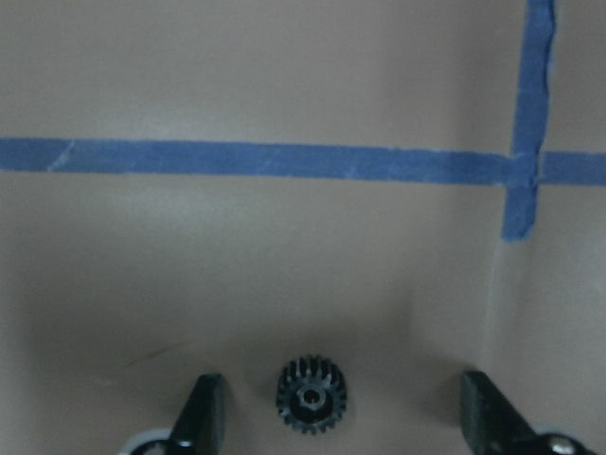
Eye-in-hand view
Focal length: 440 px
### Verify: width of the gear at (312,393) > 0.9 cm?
yes

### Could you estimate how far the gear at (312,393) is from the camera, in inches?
6 in

